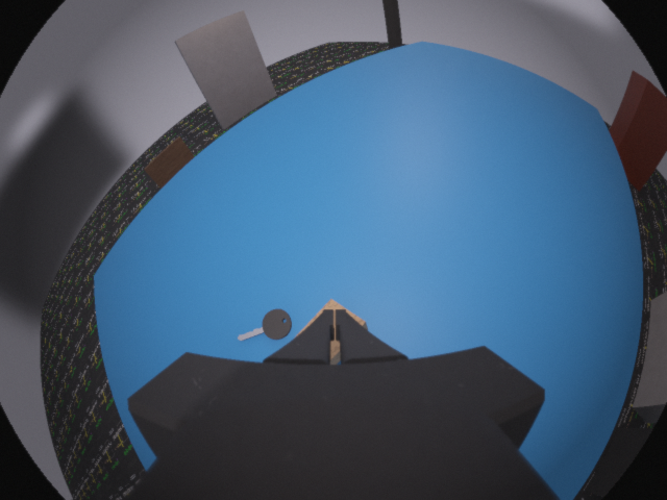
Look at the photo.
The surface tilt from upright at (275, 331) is 90 degrees.
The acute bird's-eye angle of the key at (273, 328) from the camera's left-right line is 30 degrees.
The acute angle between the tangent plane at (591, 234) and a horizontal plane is 0 degrees.
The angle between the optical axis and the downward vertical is 32 degrees.
